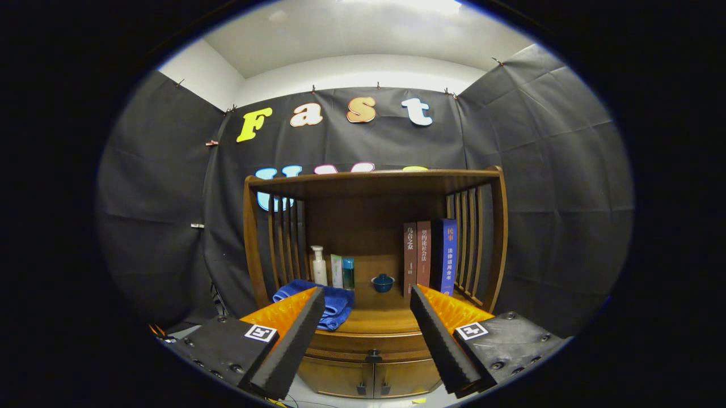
Question: Which has more distance from the camera: the spot at x=401, y=165 or the desk @ x=378, y=317?
Answer: The spot at x=401, y=165

Question: What depth does the camera see the spot at x=394, y=293 at?
Answer: About 53.2 cm

Question: Distance from camera: which is greater, the drawer @ x=369, y=344 or the folded blue towel @ x=334, y=303?
Answer: The folded blue towel

Question: Checking: how far is the spot at x=447, y=127 from my camera right now?
Answer: About 109.2 cm

Question: Depth to the small blue lidded bowl @ x=383, y=283, please.
Answer: About 53.6 cm

